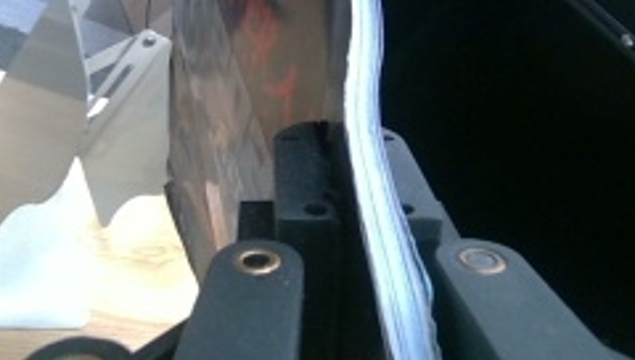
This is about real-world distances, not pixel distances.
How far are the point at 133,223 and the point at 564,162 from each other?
116.2 cm

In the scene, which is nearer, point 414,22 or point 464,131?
point 464,131

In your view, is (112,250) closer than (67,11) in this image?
No

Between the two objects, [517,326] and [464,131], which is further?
[464,131]

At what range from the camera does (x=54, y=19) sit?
0.322m

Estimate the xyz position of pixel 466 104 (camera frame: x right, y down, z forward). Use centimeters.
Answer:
(39.8, -20.5, 156.6)

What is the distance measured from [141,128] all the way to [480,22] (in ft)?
4.353

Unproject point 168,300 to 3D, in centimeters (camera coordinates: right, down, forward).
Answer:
(-12.2, 9.7, 46.7)

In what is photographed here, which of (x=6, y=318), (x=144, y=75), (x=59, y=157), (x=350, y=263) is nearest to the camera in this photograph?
(x=350, y=263)

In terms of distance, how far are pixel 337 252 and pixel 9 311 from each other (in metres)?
0.350

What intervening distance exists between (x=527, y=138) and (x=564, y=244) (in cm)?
26.5

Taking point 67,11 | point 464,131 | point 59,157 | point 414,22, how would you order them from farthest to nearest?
point 414,22
point 464,131
point 67,11
point 59,157

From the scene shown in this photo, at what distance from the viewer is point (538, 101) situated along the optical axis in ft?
4.715

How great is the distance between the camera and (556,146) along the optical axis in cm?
140.1

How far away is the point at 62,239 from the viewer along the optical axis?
426mm

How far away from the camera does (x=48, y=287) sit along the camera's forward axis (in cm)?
39.2

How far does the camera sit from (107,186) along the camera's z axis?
434 mm

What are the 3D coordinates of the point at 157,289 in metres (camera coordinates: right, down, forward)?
(-0.130, 0.089, 0.464)

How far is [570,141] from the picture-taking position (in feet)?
4.542

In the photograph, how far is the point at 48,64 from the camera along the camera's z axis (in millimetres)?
315

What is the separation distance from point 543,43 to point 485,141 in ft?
0.913

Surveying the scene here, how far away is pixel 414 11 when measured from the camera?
1.691 m

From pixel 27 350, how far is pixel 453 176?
1.332 m
